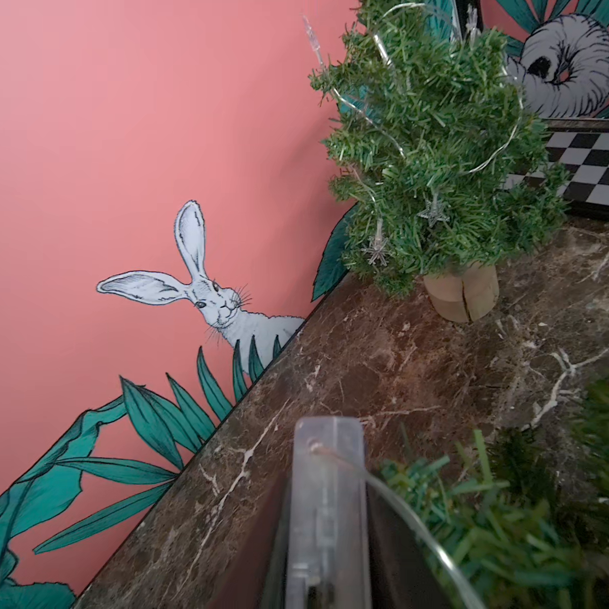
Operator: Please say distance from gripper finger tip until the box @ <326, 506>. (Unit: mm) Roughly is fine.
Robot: 19mm
